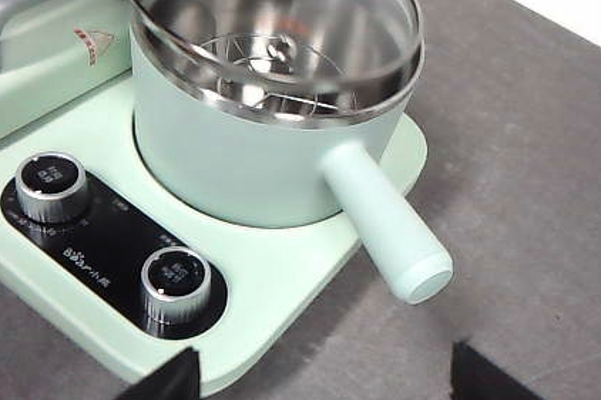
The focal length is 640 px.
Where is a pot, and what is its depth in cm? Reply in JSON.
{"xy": [222, 100], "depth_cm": 29.8}
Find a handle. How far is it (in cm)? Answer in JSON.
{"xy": [413, 261], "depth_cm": 28.4}
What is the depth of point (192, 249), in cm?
34.1
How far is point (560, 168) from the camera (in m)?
0.542
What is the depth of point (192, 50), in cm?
29.7
